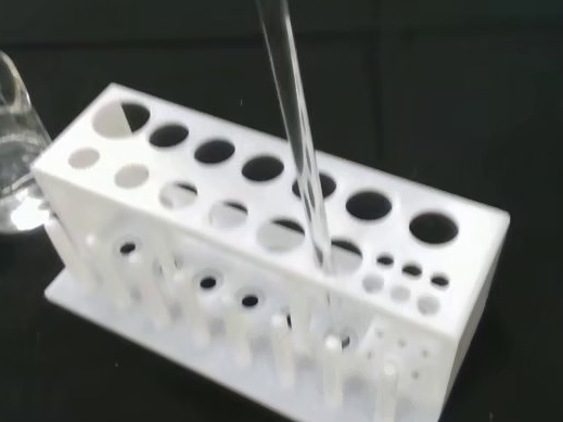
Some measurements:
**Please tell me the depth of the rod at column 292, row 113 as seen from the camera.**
About 20.1 centimetres

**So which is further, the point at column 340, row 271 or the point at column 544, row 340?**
The point at column 544, row 340

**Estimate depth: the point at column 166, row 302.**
About 36.2 centimetres

